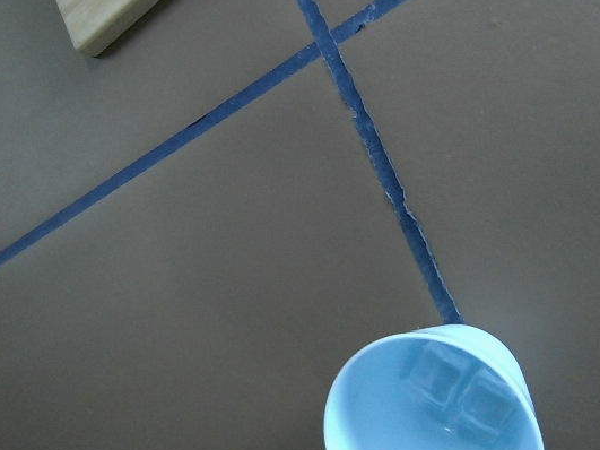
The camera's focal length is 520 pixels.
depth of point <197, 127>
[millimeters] Around 331 millimeters
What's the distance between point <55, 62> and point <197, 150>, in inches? Around 5.9 inches
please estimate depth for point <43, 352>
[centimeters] Around 39.0 centimeters
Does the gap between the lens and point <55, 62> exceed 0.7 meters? Nope
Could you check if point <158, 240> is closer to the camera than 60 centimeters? Yep
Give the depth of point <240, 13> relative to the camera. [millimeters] Around 317 millimeters
